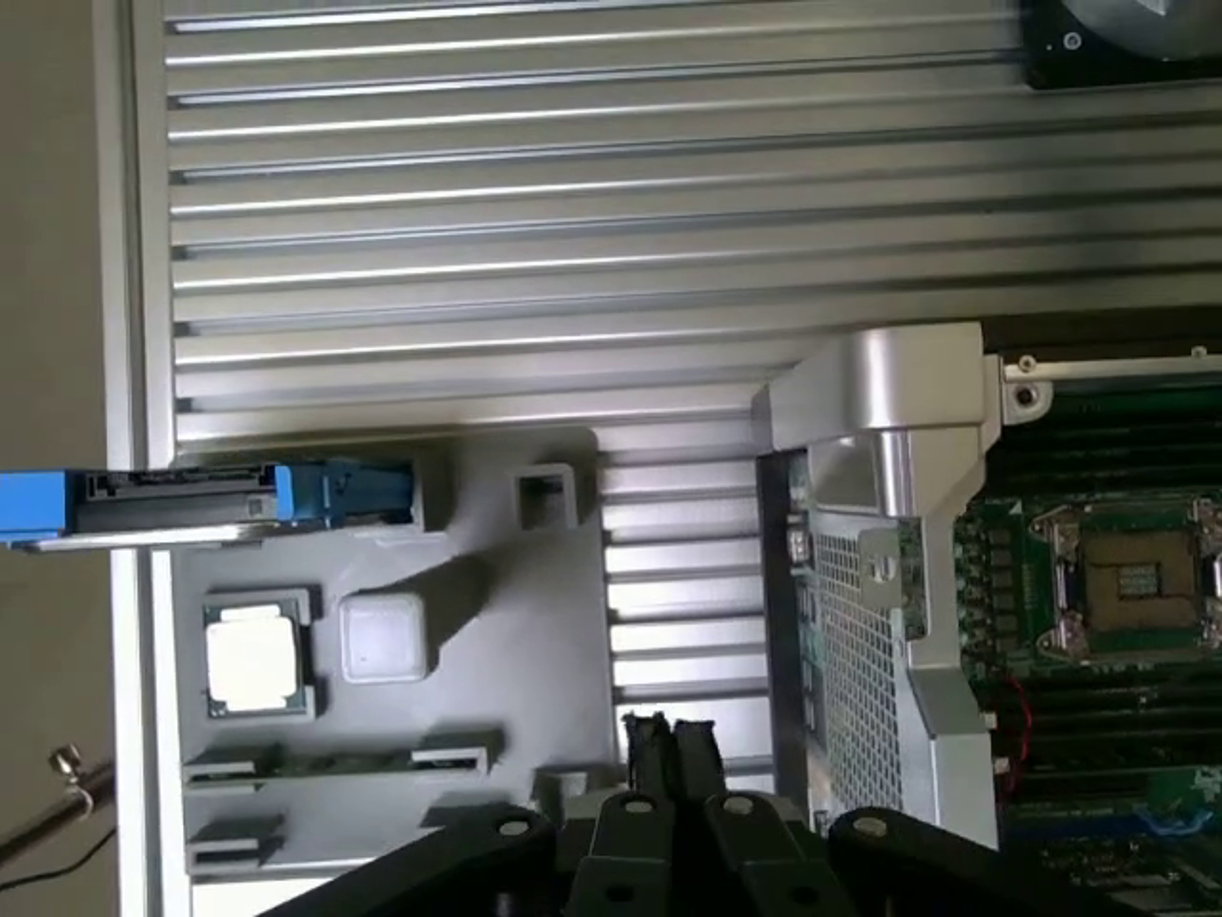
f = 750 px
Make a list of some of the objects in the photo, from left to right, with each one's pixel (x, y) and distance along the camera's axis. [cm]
- CPU processor: [258, 665]; 35.7 cm
- gray plastic tray: [518, 619]; 37.2 cm
- open computer server chassis: [993, 572]; 35.7 cm
- green motherboard: [1089, 556]; 36.1 cm

